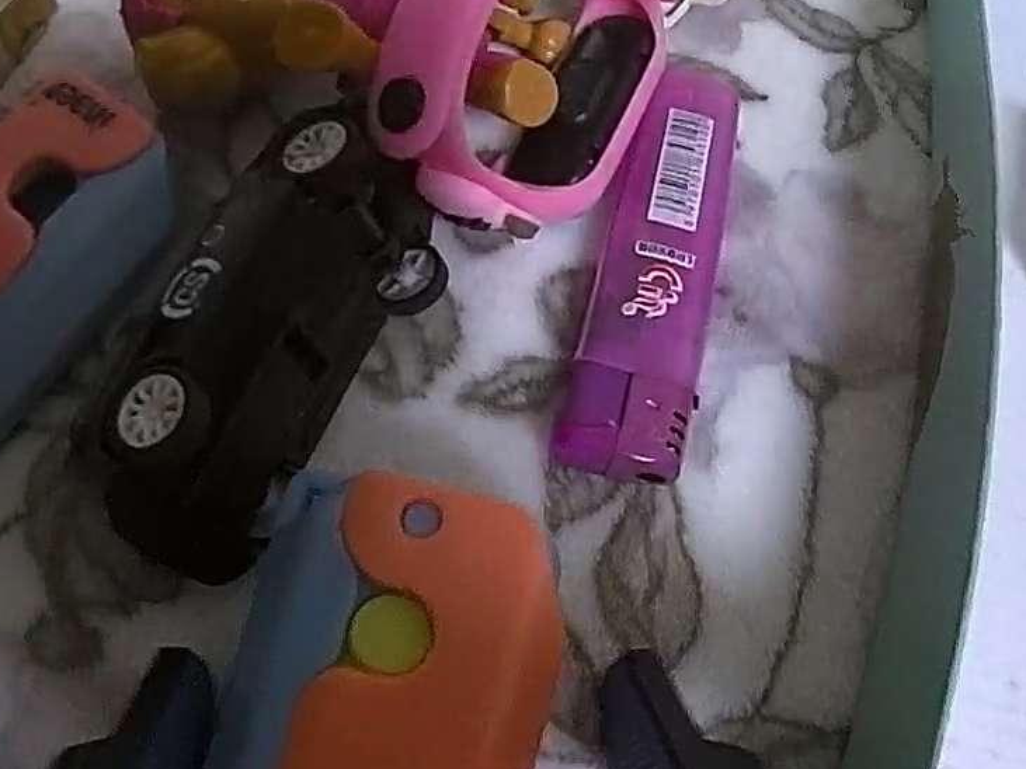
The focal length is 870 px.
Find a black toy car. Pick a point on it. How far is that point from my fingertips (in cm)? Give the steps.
Where the fingertips would meet: at (403, 680), depth ≈ 12.9 cm
Black toy car: at (222, 393), depth ≈ 10.7 cm
Forward = object depth - fingertip depth = 10.7 - 12.9 = -2.2 cm
Right of the fingertips ≈ -2.3 cm
Down from the fingertips ≈ -4.3 cm
Straight-line distance = √(forward² + right² + down²) = √((-2.2)² + (-2.3)² + (-4.3)²) = 5.3 cm
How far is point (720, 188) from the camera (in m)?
0.138
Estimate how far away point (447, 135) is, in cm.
11.3
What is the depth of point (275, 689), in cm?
10.3
